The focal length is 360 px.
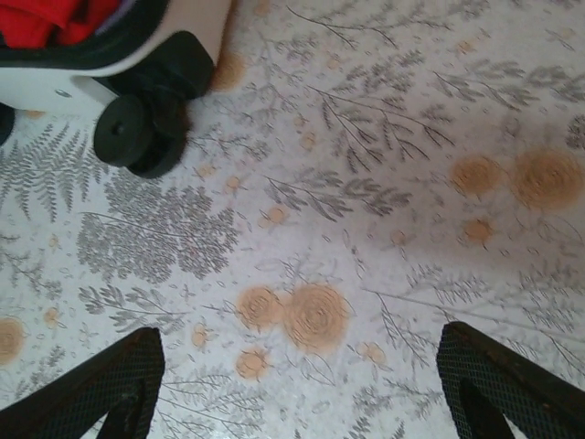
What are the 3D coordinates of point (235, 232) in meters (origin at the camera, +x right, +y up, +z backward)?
(-0.045, -0.007, -0.272)

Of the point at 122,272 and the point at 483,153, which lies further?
the point at 122,272

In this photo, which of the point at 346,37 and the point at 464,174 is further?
the point at 346,37

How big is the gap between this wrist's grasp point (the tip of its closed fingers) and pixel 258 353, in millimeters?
164

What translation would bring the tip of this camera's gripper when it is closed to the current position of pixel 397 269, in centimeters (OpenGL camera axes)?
(6.6, 0.2, -13.8)

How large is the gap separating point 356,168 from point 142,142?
0.518ft

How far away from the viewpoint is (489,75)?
24.6 cm

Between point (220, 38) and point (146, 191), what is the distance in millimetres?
142

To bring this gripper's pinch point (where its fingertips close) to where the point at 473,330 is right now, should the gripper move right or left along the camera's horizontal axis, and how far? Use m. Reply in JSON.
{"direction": "right", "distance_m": 0.041}

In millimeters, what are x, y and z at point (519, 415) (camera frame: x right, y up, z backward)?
(40, -34, -63)

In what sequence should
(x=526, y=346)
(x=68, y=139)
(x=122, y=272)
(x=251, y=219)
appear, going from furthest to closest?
(x=68, y=139) > (x=122, y=272) > (x=251, y=219) > (x=526, y=346)

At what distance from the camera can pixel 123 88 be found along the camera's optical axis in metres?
0.27

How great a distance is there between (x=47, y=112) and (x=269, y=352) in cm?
33.0

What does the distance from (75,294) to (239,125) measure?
199mm

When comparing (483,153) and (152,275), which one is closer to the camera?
(483,153)

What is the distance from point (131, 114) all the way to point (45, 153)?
0.497 ft

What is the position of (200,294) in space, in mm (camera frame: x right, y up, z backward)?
(-70, -54, -269)

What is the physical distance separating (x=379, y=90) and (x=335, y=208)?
0.10m

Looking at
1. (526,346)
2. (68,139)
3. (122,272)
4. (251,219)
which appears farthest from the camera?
(68,139)

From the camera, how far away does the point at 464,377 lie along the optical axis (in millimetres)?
82

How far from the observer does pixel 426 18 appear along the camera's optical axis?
268 mm

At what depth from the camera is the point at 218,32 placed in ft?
0.94

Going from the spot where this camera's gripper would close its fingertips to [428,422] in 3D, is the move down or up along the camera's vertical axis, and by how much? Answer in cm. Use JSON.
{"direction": "down", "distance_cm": 8.6}

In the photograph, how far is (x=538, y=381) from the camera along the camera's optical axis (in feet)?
0.20

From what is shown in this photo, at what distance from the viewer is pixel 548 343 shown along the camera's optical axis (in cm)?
20.2

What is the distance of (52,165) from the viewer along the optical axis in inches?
13.46

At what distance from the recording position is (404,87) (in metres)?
0.26
